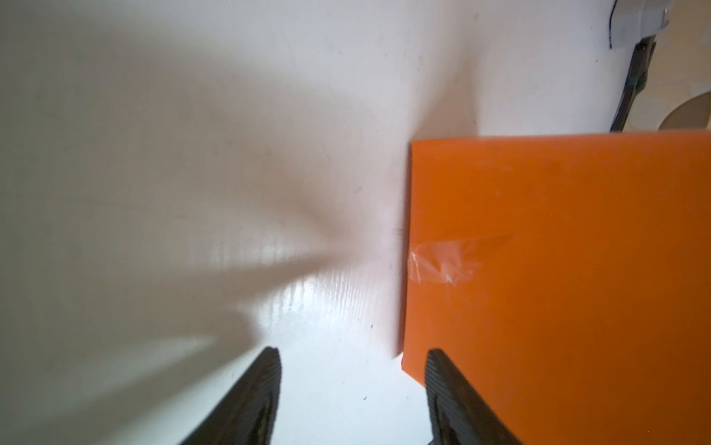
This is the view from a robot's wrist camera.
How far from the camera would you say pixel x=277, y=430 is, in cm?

The camera is 11.8 cm from pixel x=277, y=430.

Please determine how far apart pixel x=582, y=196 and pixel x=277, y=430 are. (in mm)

It comes to 157 mm.

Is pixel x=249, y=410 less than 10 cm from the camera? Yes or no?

yes

